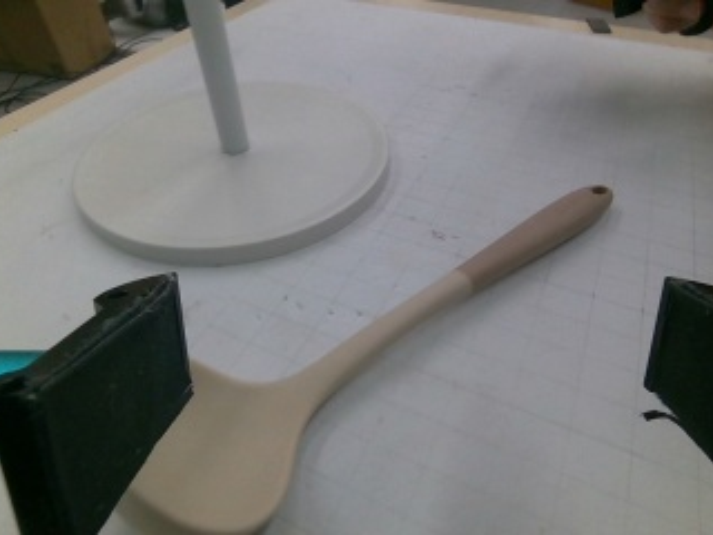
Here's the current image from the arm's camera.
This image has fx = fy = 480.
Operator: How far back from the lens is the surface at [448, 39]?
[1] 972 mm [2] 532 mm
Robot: 2
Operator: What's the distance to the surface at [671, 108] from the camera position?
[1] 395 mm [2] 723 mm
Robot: 1
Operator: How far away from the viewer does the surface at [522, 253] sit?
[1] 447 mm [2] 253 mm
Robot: 2
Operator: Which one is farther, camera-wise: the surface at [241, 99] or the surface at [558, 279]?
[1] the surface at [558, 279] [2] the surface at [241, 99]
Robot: 2
